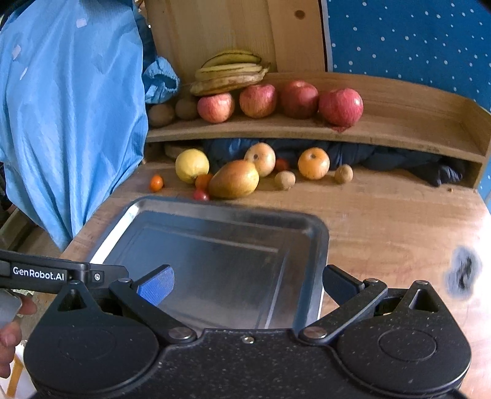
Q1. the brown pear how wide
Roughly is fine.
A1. 2 in

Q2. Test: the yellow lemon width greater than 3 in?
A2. no

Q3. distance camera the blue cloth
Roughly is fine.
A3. 11 in

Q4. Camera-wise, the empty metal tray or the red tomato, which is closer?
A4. the empty metal tray

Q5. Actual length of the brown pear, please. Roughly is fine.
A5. 3 in

